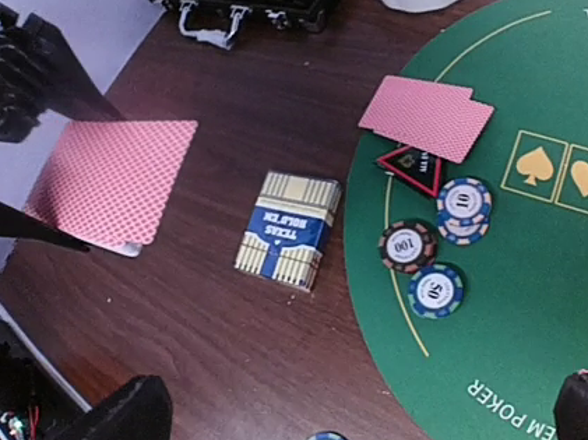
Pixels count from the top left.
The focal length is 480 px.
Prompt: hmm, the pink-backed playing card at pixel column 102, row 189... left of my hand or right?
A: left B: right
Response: A: left

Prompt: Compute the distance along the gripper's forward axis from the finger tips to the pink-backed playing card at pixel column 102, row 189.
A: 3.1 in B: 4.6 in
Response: B: 4.6 in

